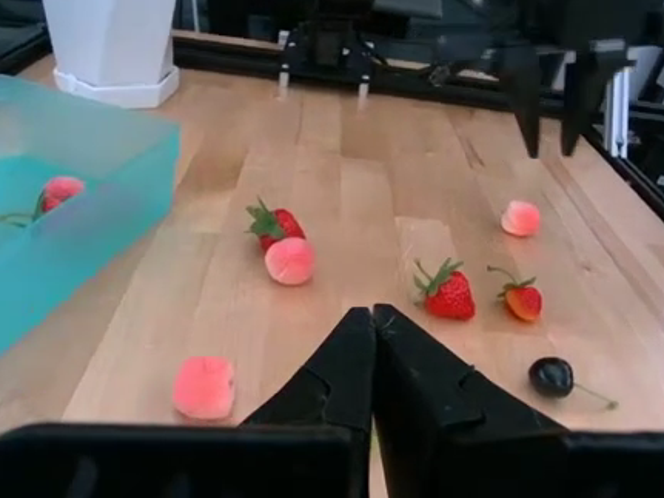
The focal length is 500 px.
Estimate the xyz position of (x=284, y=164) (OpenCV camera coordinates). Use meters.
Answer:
(-0.047, -0.083, 0.488)

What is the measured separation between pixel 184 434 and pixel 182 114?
0.560 metres

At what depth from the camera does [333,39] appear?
0.652 metres

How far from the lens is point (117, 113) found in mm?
362

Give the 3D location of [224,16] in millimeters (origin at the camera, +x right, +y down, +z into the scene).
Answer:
(-211, -453, 958)

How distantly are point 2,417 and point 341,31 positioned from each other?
1.885 ft

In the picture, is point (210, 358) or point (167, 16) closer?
point (210, 358)

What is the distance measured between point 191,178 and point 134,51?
16.8cm

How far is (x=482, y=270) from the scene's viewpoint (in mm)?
395

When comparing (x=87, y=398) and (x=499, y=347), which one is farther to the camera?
(x=499, y=347)

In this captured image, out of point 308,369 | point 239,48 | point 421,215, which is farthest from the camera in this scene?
point 239,48

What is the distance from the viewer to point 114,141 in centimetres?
37.4

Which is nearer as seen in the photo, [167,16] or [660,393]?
[660,393]

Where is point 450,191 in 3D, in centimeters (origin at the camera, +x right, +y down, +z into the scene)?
(11.6, -5.6, 49.3)

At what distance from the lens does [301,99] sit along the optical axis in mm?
633

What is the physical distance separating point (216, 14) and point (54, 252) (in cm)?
82.3

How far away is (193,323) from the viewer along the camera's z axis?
12.08 inches

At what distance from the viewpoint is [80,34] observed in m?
0.481

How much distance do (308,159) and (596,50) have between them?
0.265m

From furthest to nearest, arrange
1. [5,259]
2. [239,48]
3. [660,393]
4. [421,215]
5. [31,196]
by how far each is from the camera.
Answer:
[239,48] → [421,215] → [31,196] → [660,393] → [5,259]

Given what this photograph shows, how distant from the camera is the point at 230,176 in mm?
454

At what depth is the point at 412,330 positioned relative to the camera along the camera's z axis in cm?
9.0

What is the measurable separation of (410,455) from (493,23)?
0.383 m
